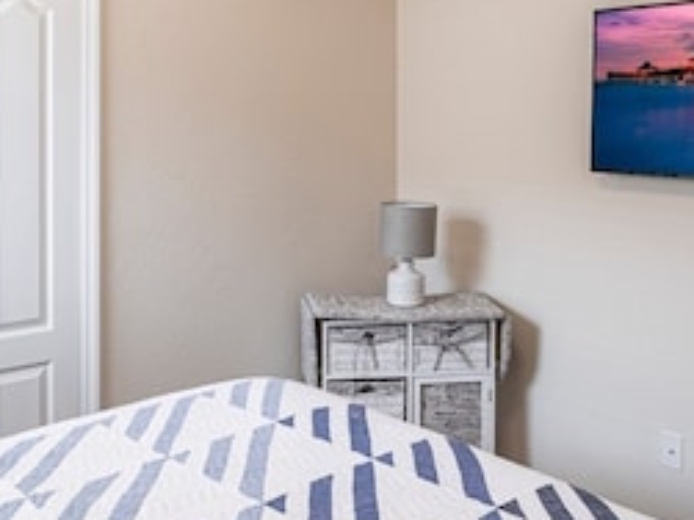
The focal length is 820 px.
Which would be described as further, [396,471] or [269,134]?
[269,134]

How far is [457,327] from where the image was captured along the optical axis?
2.94m

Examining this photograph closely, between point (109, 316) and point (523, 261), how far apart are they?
150 centimetres

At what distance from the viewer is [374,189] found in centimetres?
345

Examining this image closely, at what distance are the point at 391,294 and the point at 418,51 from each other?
1.04m

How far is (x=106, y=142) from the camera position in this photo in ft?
8.59

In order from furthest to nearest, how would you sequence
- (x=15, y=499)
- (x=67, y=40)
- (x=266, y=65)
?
(x=266, y=65), (x=67, y=40), (x=15, y=499)

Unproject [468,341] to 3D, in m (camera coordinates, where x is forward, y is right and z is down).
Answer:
(2.96, 0.42, 0.27)

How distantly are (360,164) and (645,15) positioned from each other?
51.3 inches

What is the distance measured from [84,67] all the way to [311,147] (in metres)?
0.99

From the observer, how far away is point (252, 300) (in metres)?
3.11

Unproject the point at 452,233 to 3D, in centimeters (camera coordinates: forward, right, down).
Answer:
(333, 42, -12)

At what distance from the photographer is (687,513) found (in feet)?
8.96

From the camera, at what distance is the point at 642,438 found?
111 inches

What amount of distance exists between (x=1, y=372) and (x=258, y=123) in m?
1.21

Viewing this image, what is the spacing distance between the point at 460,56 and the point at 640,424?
147 centimetres

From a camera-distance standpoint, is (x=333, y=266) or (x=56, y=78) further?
(x=333, y=266)

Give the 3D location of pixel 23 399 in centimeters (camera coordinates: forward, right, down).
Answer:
(257, -99, 41)

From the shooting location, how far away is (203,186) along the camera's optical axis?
2899 millimetres

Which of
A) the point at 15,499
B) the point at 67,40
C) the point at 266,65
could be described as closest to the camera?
the point at 15,499

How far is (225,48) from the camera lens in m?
2.87

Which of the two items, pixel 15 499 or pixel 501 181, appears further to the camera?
pixel 501 181

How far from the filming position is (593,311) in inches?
114
